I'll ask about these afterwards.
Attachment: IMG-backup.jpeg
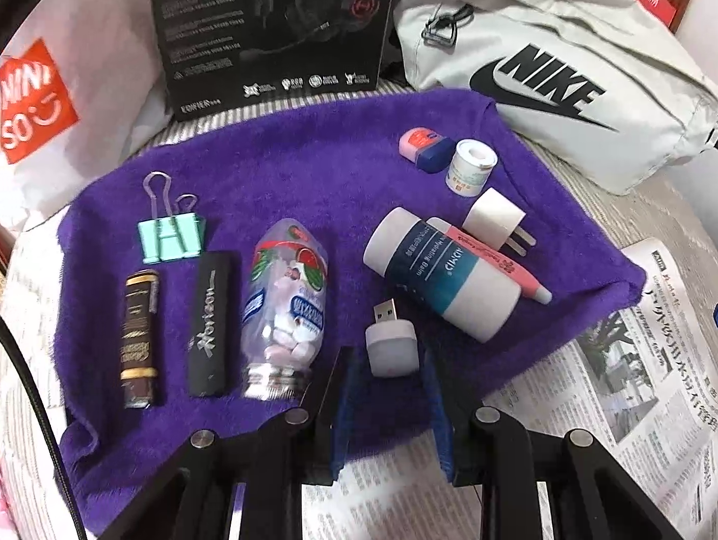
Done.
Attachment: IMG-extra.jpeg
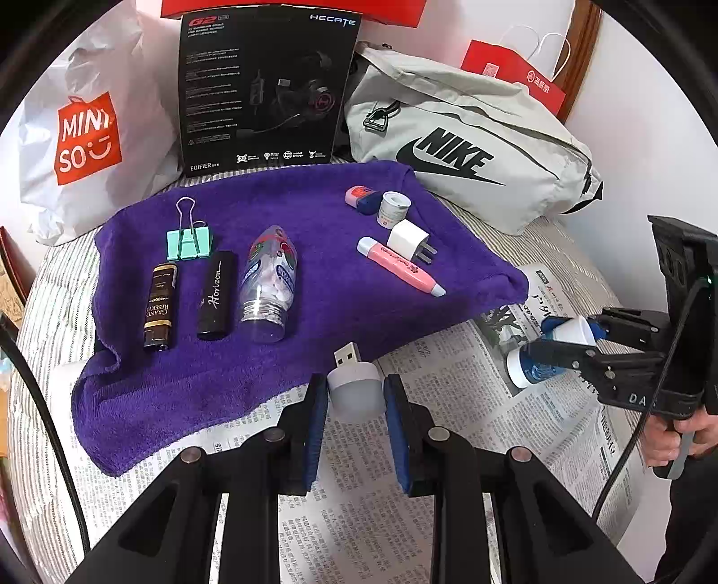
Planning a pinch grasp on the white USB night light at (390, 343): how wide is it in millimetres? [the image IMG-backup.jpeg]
My estimate is 22mm.
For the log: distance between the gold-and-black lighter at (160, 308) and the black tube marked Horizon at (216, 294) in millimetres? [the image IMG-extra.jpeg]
About 47mm apart.
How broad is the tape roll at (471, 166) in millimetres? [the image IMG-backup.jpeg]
That'd be about 28mm.
